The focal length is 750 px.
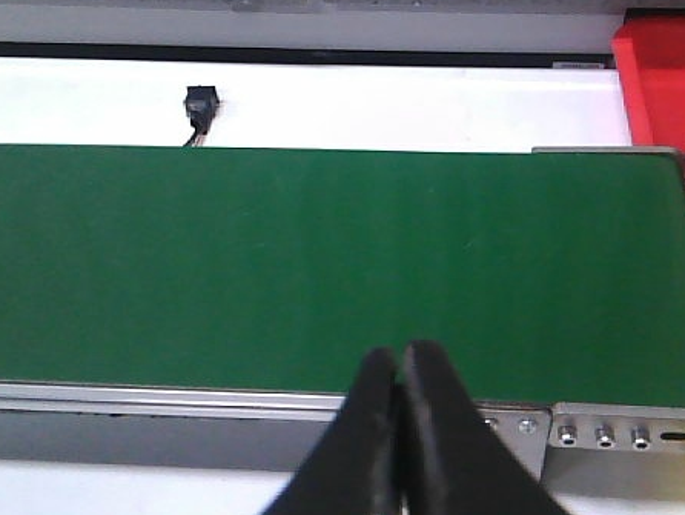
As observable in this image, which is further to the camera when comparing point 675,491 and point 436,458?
point 675,491

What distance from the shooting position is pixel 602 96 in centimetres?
52.6

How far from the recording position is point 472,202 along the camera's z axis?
0.375m

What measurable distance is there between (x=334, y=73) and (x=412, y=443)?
508mm

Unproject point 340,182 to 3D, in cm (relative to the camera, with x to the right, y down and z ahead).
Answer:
(-0.1, -3.9, 39.3)

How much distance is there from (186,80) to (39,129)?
109 mm

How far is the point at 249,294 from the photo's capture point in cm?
35.2

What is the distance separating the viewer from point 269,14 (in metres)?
0.556

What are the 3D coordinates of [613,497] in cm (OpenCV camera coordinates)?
(12.2, 10.8, 34.5)

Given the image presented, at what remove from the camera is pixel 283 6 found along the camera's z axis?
1.767 feet

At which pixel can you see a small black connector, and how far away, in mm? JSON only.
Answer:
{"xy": [197, 106], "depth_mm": 538}

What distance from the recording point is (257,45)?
58.5cm

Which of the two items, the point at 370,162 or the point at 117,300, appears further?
the point at 370,162

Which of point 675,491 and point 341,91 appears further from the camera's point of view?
point 341,91

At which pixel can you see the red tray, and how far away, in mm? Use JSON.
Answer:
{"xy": [659, 79], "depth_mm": 530}

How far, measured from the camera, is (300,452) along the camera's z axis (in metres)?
0.353

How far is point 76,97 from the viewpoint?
1.898 ft

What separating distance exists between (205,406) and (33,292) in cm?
10.4

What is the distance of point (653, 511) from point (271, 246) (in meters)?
0.211
